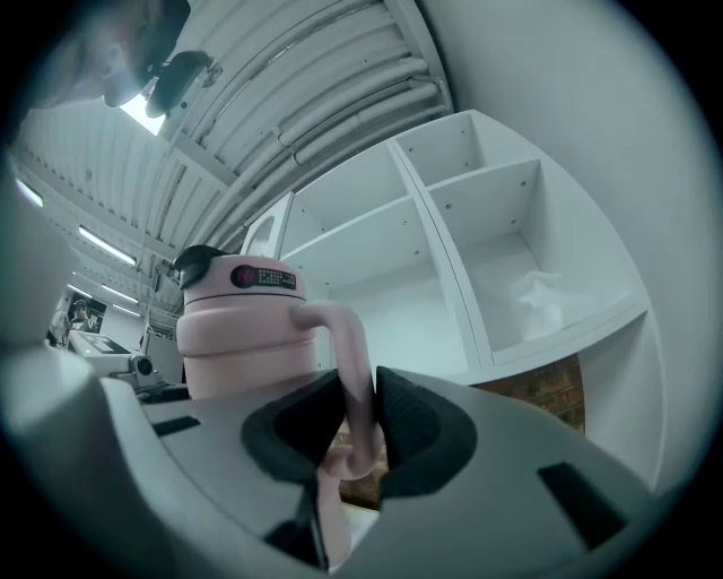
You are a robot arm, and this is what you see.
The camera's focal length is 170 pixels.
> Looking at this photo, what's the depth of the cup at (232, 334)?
3.0 in
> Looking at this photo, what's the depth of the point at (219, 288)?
3.1 in
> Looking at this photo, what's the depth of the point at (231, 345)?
2.9 in
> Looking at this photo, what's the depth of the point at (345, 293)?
23.1 in
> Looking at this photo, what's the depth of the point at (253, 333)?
3.2 in
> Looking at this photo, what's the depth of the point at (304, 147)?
35.5 in
